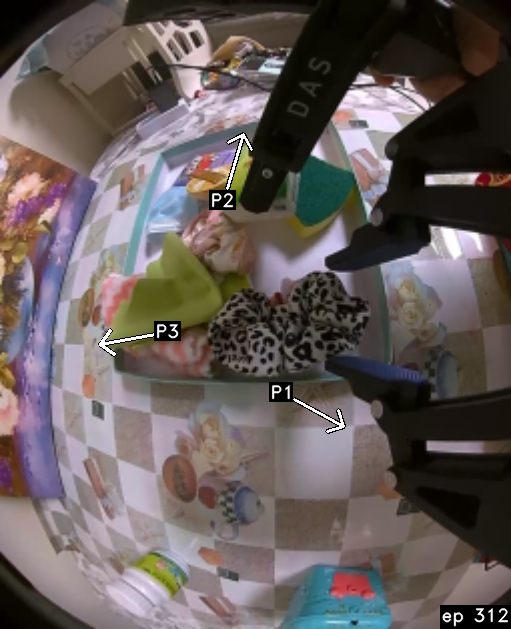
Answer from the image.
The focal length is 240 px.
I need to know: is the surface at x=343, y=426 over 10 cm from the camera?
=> Yep.
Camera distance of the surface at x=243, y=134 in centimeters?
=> About 24.6 cm.
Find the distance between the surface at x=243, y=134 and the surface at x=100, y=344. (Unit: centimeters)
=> About 31.9 cm.
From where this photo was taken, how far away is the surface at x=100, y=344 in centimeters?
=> About 23.6 cm.
